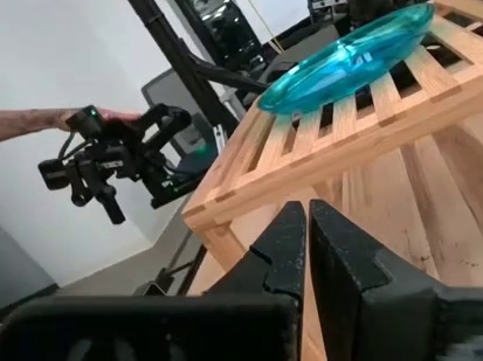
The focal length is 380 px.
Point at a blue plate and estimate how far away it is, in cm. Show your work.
Pixel: (359, 57)
Endpoints: (269, 111), (433, 14)
Apparent size = √((433 − 269)² + (111 − 14)²) = 191 px
Physical size ≈ 13.5 cm
Distance from the camera = focal length × physical size ÷ apparent size = 380 × 13.5 ÷ 191 = 26.9 cm
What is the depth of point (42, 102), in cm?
297.8
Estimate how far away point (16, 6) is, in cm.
278.4
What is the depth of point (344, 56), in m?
0.265
